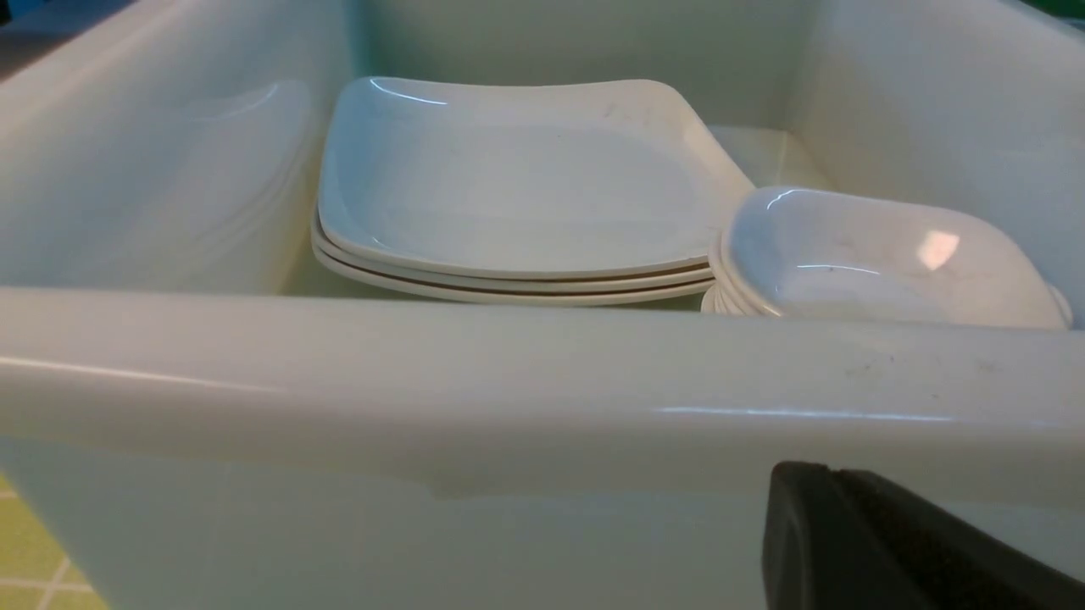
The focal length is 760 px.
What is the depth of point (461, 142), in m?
0.478
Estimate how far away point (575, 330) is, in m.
0.133
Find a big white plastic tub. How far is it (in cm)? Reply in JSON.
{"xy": [367, 450], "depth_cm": 12.6}
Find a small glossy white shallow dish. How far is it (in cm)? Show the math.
Pixel: (503, 183)
Edges: (321, 177), (749, 181)
Apparent size = sqrt((749 - 321)^2 + (181 - 177)^2) = 428 px
Actual size ≈ 23.3 cm
Depth = focal length * actual size / apparent size = 760 * 23.3 / 428 = 41.4 cm
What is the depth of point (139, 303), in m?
0.137
